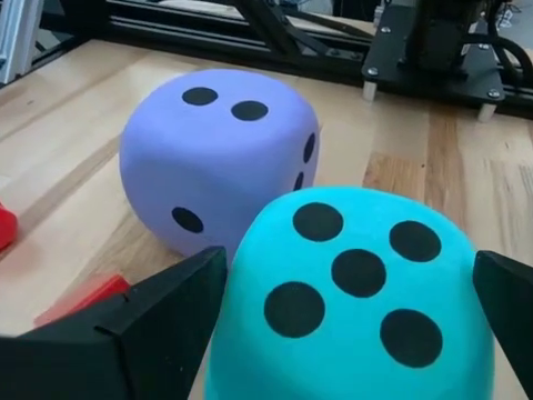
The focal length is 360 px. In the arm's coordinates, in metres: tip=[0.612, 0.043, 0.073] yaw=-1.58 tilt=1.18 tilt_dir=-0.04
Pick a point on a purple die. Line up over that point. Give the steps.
Purple die: pixel (215, 150)
Where the gripper would land: (351, 262)
Error right in the picture: about -0.054 m
Error up in the picture: about 0.060 m
Picture right, in the arm's axes = (cos(yaw), sin(yaw)) = (cos(-1.58), sin(-1.58)) = (-0.009, -1.000)
Picture up, in the arm's axes = (-sin(yaw), cos(yaw)) = (1.000, -0.009)
Move = error right * picture right + error up * picture up = -0.054 * (-0.009, -1.000) + 0.060 * (1.000, -0.009) = (0.060, 0.053) m
Goal = tip + move = (0.612, 0.043) + (0.060, 0.053) = (0.672, 0.096) m
Distance to move = sqrt(0.060^2 + 0.053^2) = 0.080 m
Lined up before moving (within 0.02 m)? 0.080 >= 0.02, so no
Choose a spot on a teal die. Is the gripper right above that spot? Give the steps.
Teal die: pixel (350, 299)
Where the gripper would land: (351, 262)
Error right in the picture: about -0.001 m
Error up in the picture: about -0.012 m
Picture right, in the arm's axes = (cos(yaw), sin(yaw)) = (cos(-1.58), sin(-1.58)) = (-0.009, -1.000)
Picture up, in the arm's axes = (-sin(yaw), cos(yaw)) = (1.000, -0.009)
Move = error right * picture right + error up * picture up = -0.001 * (-0.009, -1.000) + (-0.012) * (1.000, -0.009) = (-0.012, 0.001) m
Goal = tip + move = (0.612, 0.043) + (-0.012, 0.001) = (0.600, 0.044) m
Distance to move = sqrt((-0.012)^2 + 0.001^2) = 0.012 m
Lined up (within 0.02 m)? 0.012 < 0.02, so yes
